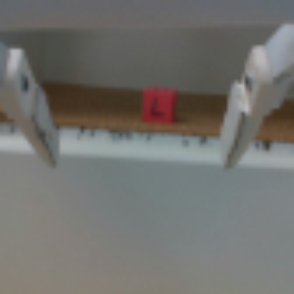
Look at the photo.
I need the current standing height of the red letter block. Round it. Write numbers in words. four centimetres
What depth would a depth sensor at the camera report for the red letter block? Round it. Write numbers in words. forty centimetres
